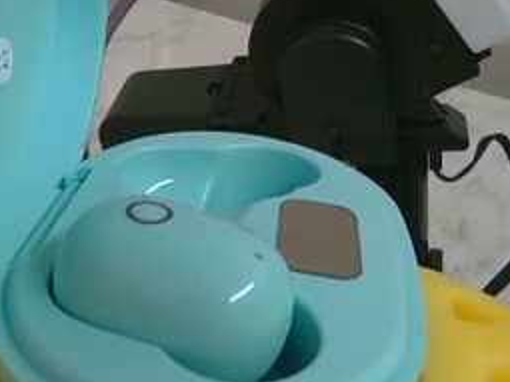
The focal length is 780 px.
<question>Of the two ends of the x-interval covering the earbud seen at (163, 275) and the small round white sticker seen at (3, 59), which, right or left, is set by the small round white sticker seen at (3, 59)?
1) right 2) left</question>
<answer>2</answer>
<question>Which half of the photo would you search to find the small round white sticker seen at (3, 59), right or left?
1) left 2) right</question>
<answer>1</answer>
<question>If the photo is rotated 90 degrees clockwise, which ends up farther right: the earbud seen at (163, 275) or the small round white sticker seen at (3, 59)?
1) the small round white sticker 2) the earbud</question>
<answer>1</answer>
